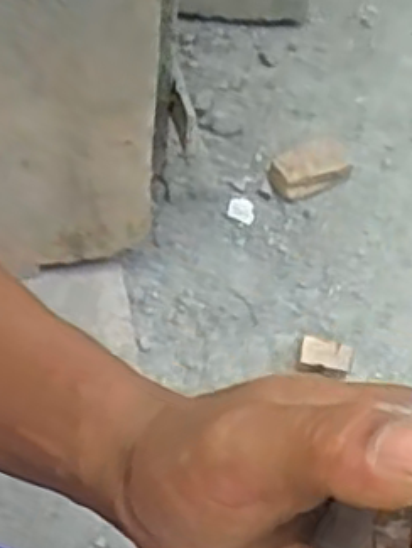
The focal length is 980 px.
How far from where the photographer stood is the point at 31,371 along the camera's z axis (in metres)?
0.321

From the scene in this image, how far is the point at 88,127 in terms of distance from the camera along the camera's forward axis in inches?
35.04

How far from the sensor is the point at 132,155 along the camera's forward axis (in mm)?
931

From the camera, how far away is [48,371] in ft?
1.041

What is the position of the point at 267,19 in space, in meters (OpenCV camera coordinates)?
(0.076, -0.317, 1.293)

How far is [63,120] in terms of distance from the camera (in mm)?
880

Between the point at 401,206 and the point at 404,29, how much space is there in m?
0.301

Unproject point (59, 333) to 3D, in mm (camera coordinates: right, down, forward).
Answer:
(-49, 20, 327)

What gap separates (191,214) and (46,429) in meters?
0.812

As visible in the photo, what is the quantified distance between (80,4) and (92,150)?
156 millimetres

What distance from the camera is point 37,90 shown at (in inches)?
33.44

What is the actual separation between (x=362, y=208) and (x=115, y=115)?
1.194 ft

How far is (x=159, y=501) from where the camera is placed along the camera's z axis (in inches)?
10.30

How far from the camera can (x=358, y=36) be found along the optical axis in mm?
1327

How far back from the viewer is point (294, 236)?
3.657 feet

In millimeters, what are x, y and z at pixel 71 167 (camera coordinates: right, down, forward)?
(-125, -97, 920)
